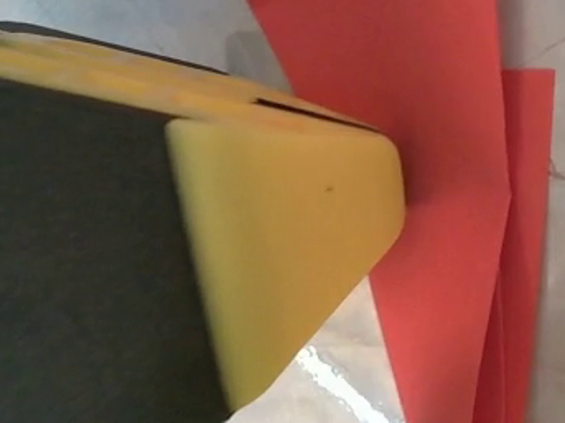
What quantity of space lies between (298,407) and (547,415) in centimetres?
5.9

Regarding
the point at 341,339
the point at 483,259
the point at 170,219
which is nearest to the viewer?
the point at 170,219

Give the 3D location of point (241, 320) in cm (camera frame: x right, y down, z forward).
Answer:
(-0.4, 1.2, 7.2)

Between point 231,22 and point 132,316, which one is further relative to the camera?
point 231,22

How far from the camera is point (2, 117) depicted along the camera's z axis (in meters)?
0.06

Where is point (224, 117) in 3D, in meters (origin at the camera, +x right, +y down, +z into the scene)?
(-0.006, -0.010, 0.070)

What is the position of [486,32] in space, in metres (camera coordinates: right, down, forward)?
(0.028, -0.024, 0.087)

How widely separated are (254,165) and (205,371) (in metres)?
0.02

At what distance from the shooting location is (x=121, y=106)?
0.07 m

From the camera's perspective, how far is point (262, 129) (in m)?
0.07

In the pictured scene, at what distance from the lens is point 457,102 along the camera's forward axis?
93 mm

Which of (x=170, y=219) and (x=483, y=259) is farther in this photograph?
(x=483, y=259)

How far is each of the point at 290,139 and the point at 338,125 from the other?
0.02 meters

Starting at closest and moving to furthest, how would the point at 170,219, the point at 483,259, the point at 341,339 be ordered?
the point at 170,219 < the point at 483,259 < the point at 341,339

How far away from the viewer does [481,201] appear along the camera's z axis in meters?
0.09

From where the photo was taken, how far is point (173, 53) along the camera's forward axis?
5.72 inches

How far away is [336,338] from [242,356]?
54 mm

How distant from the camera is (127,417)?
7.3cm

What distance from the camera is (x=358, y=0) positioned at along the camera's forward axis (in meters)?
0.10

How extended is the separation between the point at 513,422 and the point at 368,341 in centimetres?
3.1

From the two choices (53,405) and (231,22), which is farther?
(231,22)

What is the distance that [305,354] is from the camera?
0.434ft
